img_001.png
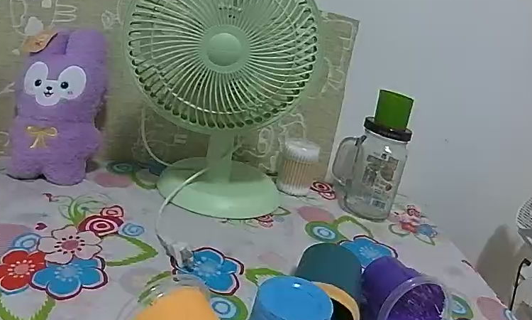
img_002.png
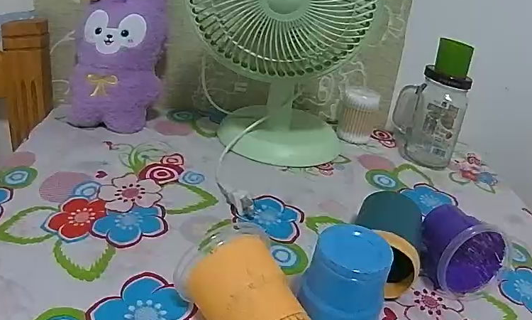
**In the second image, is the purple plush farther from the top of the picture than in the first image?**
no

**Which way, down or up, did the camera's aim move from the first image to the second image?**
down

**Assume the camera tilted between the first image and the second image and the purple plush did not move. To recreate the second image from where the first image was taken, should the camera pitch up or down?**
down

